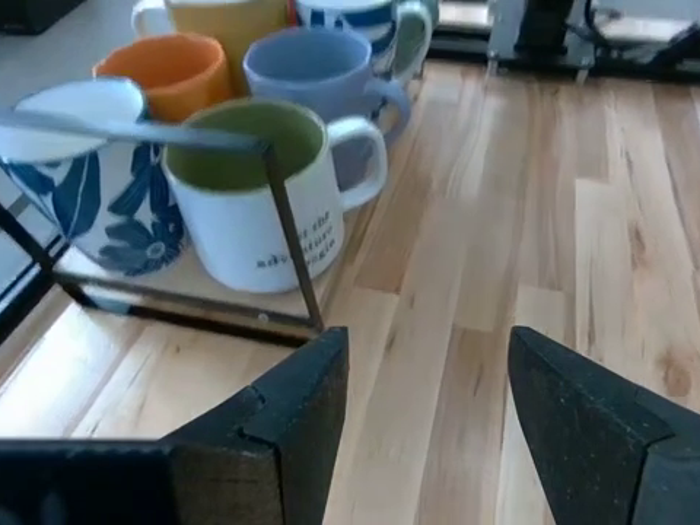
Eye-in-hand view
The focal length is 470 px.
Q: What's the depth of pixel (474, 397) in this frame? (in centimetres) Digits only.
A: 30.2
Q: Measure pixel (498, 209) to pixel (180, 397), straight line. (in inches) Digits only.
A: 11.7
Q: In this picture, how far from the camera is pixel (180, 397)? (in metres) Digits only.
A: 0.324
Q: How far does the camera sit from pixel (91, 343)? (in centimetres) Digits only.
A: 35.9
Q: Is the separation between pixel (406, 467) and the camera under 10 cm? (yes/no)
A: No
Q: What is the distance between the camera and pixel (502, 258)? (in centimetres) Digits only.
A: 37.6
